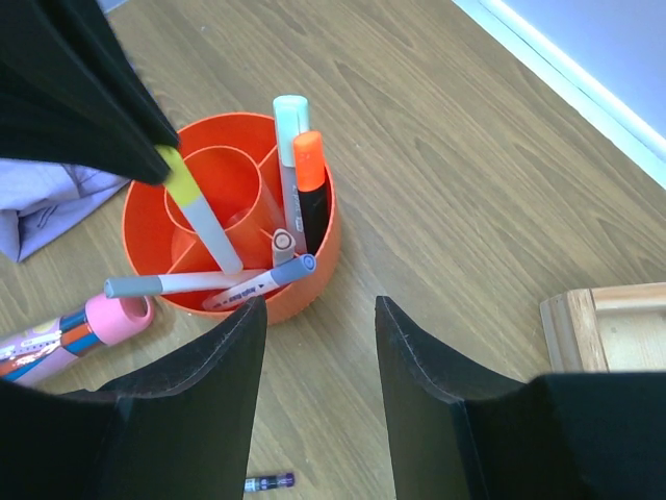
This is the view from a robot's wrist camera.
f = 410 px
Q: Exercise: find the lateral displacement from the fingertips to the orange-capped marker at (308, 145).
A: The left/right gap between the gripper fingers and the orange-capped marker at (308, 145) measures 0.4 in left.
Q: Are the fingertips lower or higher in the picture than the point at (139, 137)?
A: In the picture, the fingertips appear lower than the point at (139, 137).
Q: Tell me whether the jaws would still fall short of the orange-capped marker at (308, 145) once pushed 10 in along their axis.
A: No.
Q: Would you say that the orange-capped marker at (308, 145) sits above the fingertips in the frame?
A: Yes.
